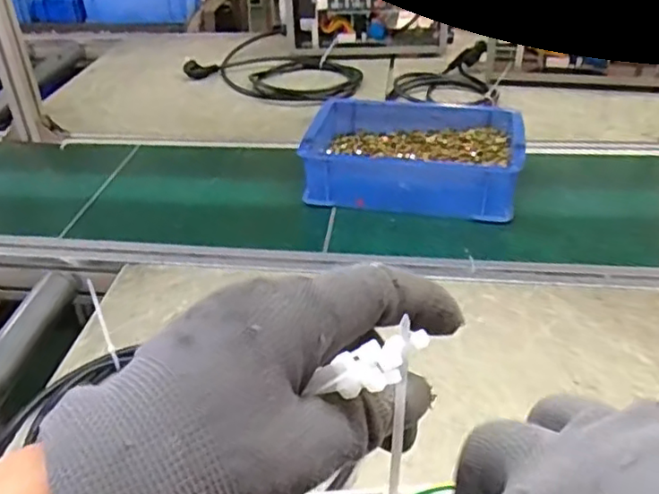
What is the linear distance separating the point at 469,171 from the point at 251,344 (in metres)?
0.67

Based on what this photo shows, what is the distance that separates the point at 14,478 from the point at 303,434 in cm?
8.6

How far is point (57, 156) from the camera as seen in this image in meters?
1.12

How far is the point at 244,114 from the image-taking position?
1.16 meters

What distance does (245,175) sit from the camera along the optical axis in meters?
0.96

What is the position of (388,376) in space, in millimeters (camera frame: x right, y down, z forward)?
(19, 41, 201)

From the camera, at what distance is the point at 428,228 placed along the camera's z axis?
0.83 meters

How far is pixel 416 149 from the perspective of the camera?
0.93m

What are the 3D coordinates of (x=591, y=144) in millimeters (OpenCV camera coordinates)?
(416, -163, 1025)

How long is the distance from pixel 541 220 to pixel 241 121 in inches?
22.45

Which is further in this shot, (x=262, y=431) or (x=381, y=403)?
(x=381, y=403)

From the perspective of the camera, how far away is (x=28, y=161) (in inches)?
43.81

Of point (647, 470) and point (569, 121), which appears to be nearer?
point (647, 470)

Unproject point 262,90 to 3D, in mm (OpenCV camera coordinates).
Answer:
(-134, -314, 1265)

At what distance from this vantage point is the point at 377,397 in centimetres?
21.4

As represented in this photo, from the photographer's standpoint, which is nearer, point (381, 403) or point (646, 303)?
point (381, 403)

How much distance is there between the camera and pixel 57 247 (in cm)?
83.6

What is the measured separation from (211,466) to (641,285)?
67.8 centimetres

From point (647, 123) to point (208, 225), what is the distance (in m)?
0.75

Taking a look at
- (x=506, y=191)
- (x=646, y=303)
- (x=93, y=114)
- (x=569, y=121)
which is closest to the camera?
(x=646, y=303)

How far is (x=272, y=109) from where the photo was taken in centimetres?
116.7

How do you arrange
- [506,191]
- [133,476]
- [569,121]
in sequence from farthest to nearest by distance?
[569,121]
[506,191]
[133,476]

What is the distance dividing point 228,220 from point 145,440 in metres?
0.72
